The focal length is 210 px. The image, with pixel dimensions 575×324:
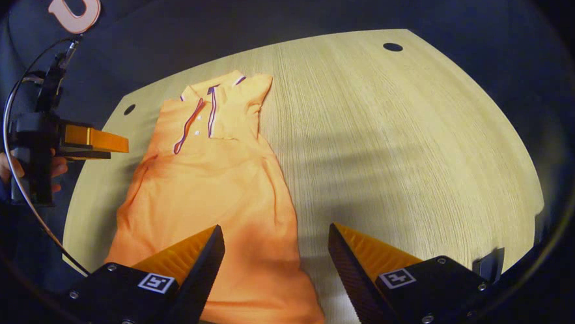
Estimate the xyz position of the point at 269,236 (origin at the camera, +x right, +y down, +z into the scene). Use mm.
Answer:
(-20, 102, 237)

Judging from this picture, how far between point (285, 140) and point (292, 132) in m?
0.020

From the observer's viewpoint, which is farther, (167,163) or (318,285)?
(167,163)

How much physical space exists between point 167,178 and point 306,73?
365 millimetres

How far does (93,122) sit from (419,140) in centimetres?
113.5

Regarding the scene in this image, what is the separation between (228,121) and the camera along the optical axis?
34.9 centimetres

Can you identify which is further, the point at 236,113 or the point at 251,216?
the point at 236,113

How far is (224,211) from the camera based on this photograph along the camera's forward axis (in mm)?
263

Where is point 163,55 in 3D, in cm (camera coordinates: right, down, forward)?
(-39.6, -38.3, 49.8)

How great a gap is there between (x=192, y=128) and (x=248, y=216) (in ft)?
0.762

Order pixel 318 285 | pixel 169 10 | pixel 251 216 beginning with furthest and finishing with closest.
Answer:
pixel 169 10 → pixel 251 216 → pixel 318 285

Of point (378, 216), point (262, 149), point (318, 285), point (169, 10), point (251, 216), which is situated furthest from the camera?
point (169, 10)

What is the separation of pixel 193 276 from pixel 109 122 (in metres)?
0.804

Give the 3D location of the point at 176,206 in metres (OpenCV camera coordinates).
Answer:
(-0.165, 0.080, 0.277)

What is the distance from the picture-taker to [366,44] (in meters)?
0.432

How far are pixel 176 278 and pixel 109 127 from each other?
29.95 inches

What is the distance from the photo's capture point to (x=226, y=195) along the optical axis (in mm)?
276

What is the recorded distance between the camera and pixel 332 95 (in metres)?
0.355

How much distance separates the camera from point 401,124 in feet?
0.932

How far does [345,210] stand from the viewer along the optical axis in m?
0.240

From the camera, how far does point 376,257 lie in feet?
0.322

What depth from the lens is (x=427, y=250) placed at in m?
0.183
